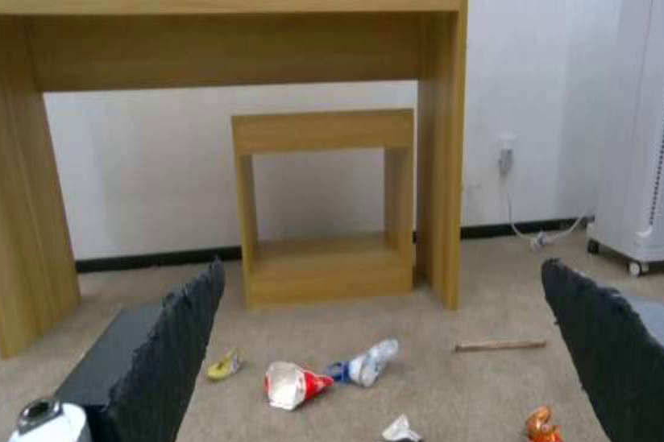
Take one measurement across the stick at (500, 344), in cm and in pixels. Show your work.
Real span ≈ 25.5 cm
Edges: (454, 347), (545, 342)
Apparent span = √((545 − 454)² + (347 − 342)²) = 91 px
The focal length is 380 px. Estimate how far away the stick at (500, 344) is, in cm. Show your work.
Depth = focal length × real span ÷ apparent span = 380 × 25.5 ÷ 91 = 106.5 cm
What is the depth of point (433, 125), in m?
1.29
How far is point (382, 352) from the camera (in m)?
0.94
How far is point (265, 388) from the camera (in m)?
0.94
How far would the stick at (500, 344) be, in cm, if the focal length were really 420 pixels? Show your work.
Depth = focal length × real span ÷ apparent span = 420 × 25.5 ÷ 91 = 117.7 cm
